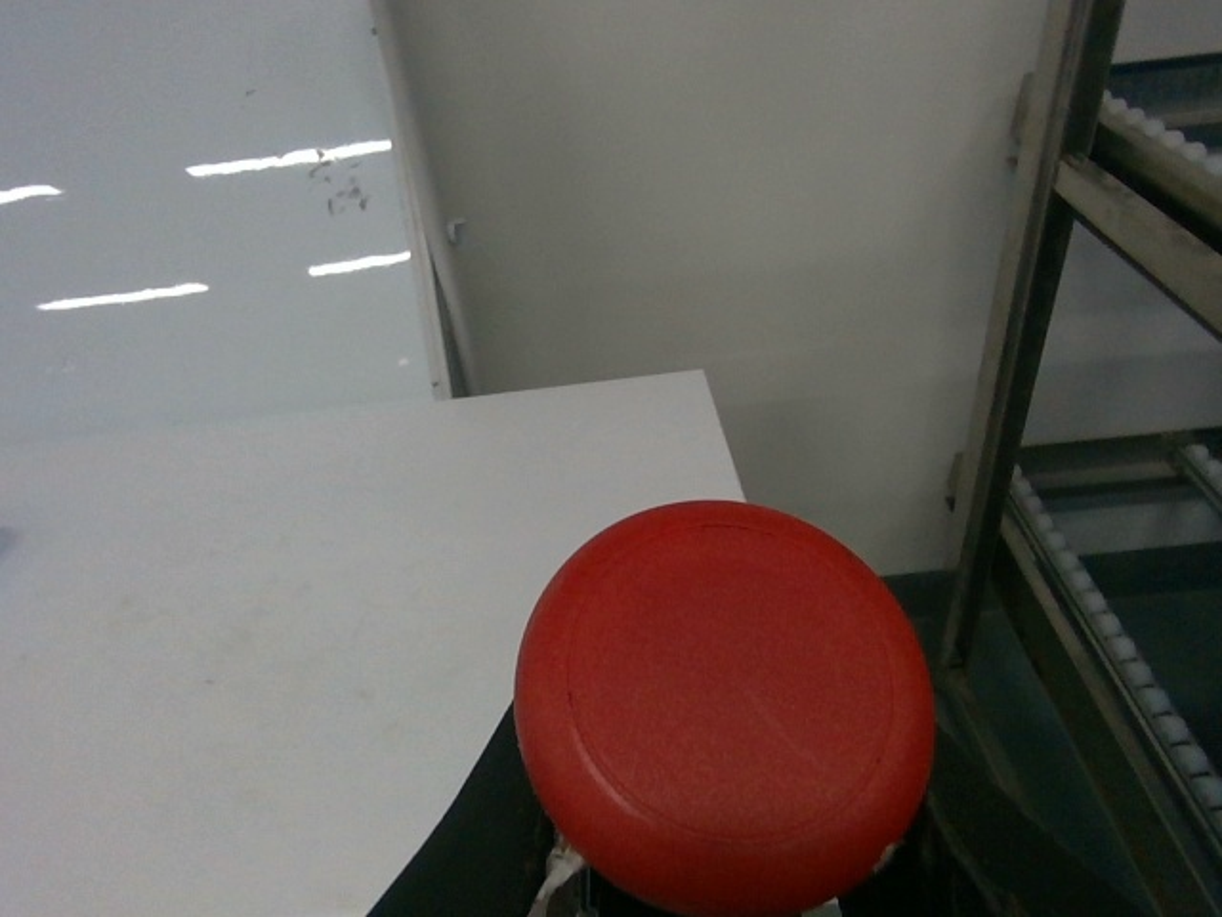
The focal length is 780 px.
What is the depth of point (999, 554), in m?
1.07
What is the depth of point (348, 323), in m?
0.72
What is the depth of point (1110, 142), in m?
0.75
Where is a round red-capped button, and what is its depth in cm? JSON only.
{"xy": [726, 705], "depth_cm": 6.3}
